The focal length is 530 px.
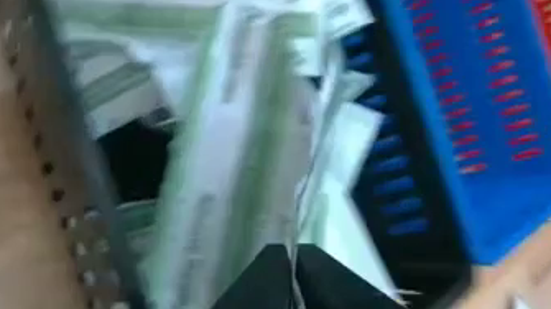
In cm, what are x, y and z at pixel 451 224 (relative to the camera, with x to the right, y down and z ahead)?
(5.3, 2.1, 16.4)

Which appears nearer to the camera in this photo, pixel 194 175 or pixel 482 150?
pixel 194 175

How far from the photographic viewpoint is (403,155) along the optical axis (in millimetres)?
170

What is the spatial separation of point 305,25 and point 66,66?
79 millimetres

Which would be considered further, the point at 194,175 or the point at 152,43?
the point at 152,43

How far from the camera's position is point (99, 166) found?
0.304 feet

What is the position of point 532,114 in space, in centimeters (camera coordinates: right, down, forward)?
(11.5, -1.8, 24.7)

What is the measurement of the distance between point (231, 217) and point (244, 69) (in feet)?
0.12

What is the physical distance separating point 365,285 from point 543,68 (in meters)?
0.20

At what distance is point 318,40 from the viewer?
15.3 centimetres

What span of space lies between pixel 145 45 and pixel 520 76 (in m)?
0.18

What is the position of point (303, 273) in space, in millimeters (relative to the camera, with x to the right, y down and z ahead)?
(5, 21, 91)

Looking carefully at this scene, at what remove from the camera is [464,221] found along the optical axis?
0.535ft

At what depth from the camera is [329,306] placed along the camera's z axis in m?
0.08

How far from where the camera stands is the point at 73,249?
0.13 metres

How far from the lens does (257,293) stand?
0.08 meters

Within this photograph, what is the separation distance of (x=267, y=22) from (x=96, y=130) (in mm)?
54

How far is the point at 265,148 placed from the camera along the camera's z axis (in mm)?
127

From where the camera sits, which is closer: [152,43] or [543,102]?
[152,43]

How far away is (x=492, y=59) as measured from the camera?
254mm

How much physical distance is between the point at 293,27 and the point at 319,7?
1.3 cm

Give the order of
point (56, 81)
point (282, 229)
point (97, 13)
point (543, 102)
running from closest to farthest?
1. point (56, 81)
2. point (282, 229)
3. point (97, 13)
4. point (543, 102)

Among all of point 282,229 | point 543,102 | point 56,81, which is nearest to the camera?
point 56,81
